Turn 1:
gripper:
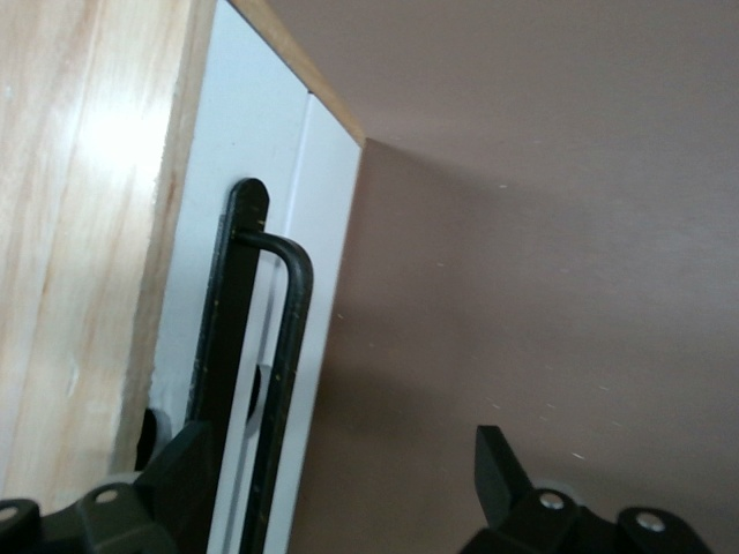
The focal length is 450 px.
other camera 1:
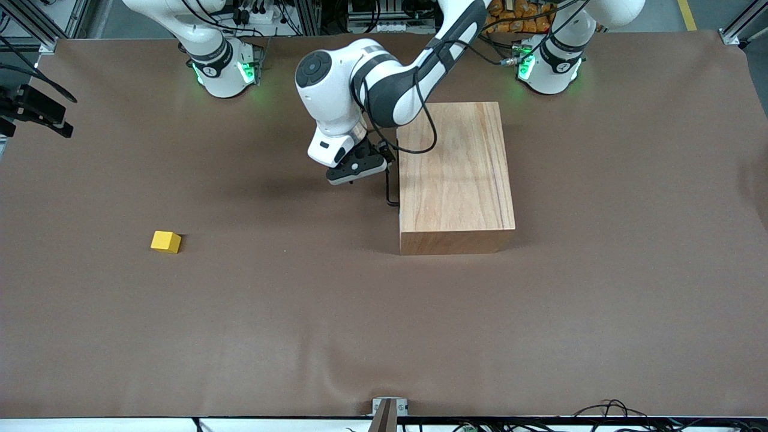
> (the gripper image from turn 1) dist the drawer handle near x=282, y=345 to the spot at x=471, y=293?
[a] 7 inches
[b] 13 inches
a
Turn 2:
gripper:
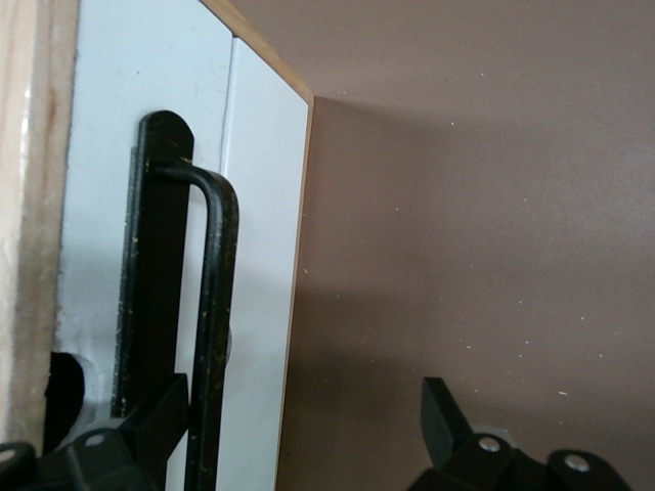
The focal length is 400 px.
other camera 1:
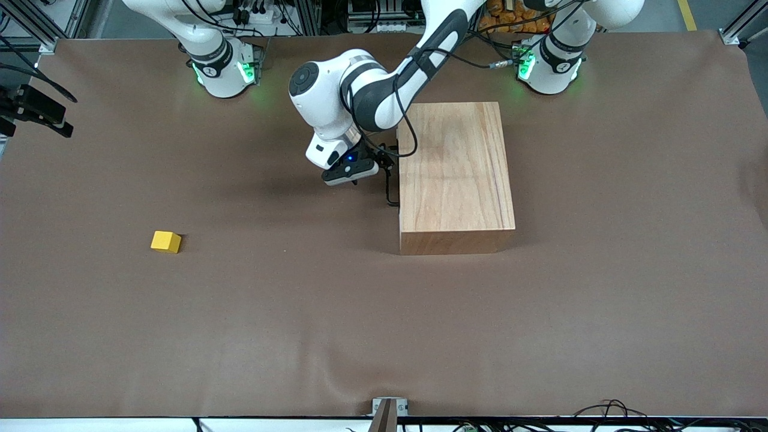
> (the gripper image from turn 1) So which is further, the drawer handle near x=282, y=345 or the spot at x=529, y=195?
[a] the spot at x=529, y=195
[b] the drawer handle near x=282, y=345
a
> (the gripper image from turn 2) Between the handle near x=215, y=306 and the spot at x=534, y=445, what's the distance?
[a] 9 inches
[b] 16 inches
a
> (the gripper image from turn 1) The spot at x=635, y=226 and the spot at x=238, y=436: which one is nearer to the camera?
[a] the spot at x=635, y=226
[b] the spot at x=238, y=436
b
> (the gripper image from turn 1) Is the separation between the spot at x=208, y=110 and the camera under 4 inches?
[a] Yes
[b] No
b
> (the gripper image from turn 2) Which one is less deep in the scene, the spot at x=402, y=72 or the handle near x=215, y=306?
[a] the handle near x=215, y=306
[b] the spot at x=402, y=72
a
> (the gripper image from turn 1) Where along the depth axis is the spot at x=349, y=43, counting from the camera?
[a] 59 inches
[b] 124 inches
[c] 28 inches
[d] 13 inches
d
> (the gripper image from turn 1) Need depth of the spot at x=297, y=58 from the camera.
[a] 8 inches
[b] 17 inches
a
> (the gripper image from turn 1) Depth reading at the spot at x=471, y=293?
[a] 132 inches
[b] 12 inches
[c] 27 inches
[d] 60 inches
b
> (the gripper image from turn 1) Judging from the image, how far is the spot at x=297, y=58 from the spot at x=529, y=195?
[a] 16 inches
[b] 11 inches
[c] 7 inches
c
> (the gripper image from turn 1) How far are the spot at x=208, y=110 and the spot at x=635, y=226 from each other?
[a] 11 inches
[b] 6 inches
a
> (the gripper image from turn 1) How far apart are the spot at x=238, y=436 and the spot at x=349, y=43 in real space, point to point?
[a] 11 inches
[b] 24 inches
a
